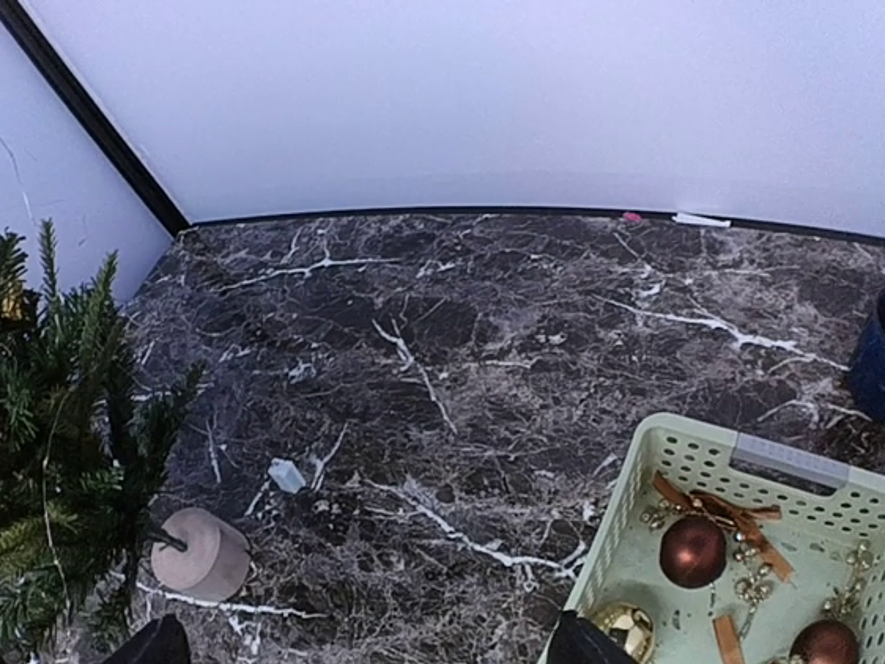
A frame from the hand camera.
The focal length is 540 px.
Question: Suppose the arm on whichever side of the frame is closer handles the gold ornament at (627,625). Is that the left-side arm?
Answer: no

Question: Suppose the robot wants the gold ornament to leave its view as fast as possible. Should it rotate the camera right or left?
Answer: left

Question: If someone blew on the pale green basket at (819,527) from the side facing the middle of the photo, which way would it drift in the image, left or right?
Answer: right

